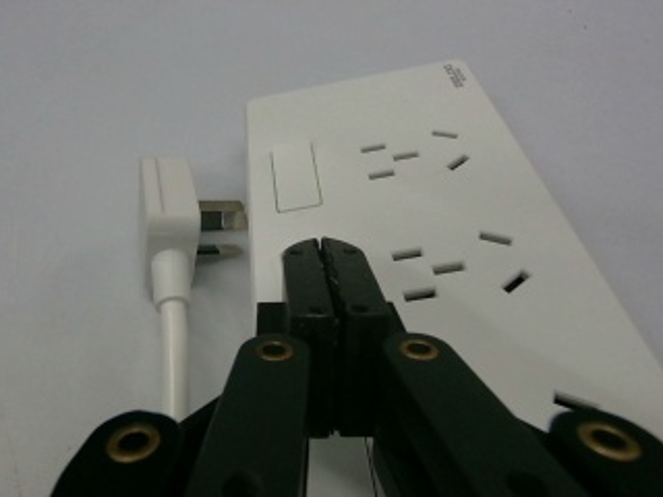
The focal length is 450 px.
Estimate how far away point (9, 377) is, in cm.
14.6
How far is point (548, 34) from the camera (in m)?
0.210
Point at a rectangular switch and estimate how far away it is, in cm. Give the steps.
Pixel: (293, 174)
Endpoints: (274, 179), (315, 173)
Apparent span = sqrt((315 - 274)^2 + (179 - 173)^2) = 41 px
True span: about 1.3 cm
Depth = focal length * true span / apparent span = 450 * 1.3 / 41 = 14.3 cm
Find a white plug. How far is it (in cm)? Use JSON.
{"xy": [166, 220], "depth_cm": 13.2}
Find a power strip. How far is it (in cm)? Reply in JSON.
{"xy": [423, 197], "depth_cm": 13.0}
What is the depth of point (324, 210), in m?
0.134
